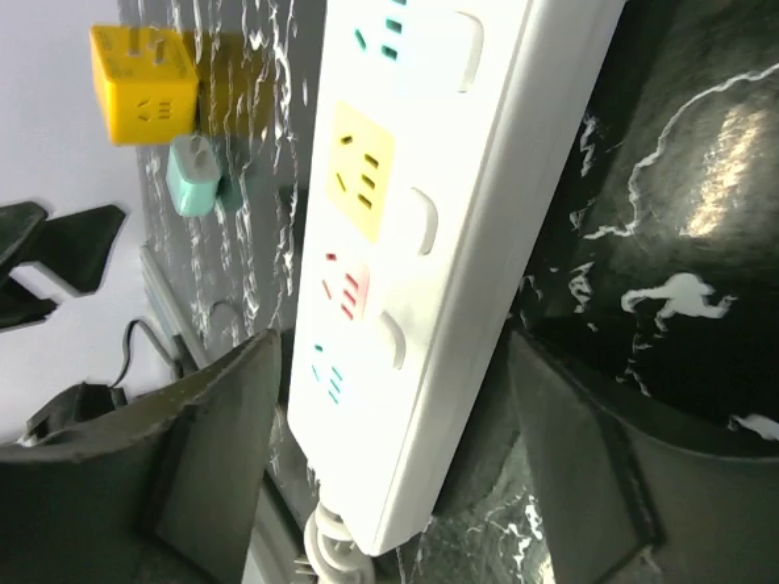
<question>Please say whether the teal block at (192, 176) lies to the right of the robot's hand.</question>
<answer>no</answer>
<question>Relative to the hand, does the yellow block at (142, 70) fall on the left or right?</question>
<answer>Confirmed: left.</answer>
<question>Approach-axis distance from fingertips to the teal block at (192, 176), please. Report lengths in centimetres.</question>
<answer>Roughly 19.9 centimetres ahead of the tips.</answer>
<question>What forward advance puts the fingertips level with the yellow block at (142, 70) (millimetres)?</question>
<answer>Around 251 millimetres forward.</answer>
